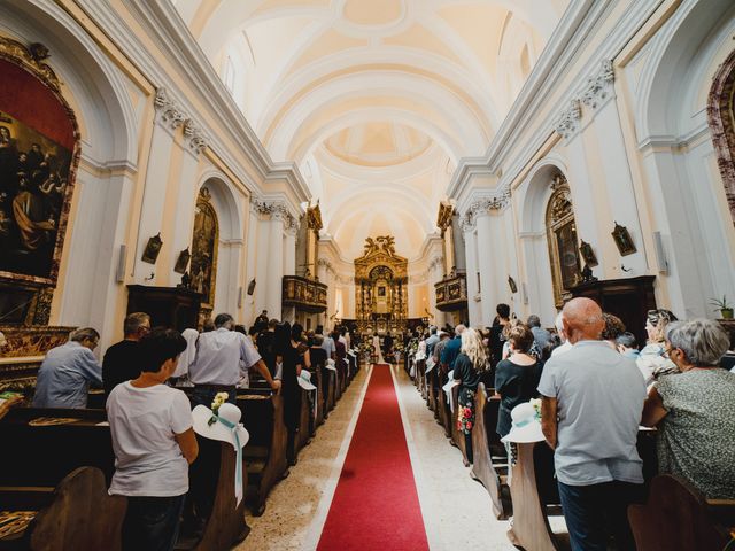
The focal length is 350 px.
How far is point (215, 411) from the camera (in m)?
2.237
